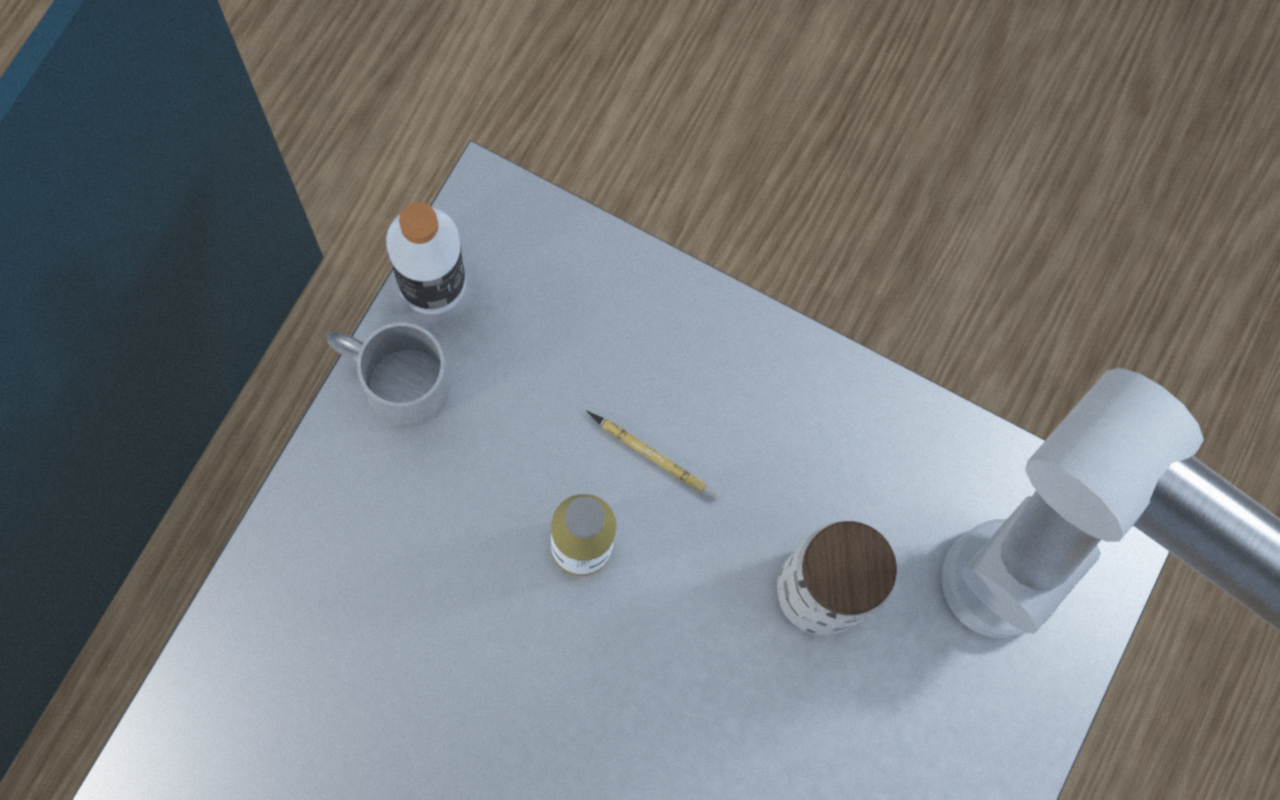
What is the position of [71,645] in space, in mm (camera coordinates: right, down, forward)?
(-700, 302, 2061)

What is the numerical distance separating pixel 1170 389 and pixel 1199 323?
0.105 metres

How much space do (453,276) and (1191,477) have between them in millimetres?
631

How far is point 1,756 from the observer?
6.630 feet

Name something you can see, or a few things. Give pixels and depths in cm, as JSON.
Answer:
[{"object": "mug", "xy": [399, 372], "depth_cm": 143.9}, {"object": "pen", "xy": [655, 456], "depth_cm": 142.8}]

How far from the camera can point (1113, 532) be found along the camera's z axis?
3.379 ft

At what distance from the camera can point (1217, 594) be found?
7.223 ft

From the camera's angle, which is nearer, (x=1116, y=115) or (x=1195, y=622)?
(x=1195, y=622)

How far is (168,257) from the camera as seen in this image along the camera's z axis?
5.670ft

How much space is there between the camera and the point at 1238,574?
3.386 feet

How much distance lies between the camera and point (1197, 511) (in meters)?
1.023

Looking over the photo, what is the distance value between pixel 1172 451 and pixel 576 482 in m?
0.559

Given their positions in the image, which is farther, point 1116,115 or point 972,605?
point 1116,115

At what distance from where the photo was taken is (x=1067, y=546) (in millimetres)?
1158

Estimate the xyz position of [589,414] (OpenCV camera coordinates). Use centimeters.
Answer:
(-4.3, 1.2, 143.8)

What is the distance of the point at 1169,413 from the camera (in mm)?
1018

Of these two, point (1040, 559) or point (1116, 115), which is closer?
point (1040, 559)

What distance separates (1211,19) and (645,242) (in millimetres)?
1291
